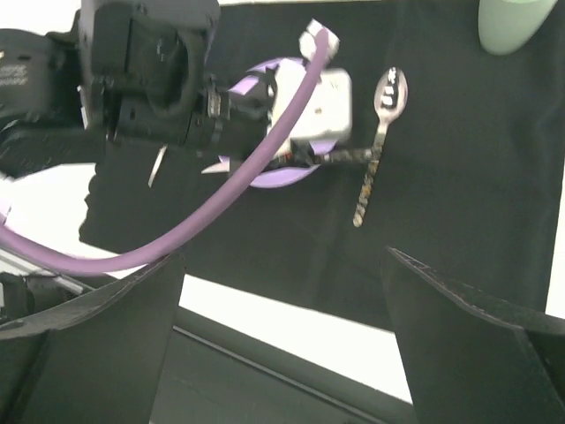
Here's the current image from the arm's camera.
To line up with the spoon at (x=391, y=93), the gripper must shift right.
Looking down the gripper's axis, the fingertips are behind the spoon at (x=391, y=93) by 33.8 centimetres.
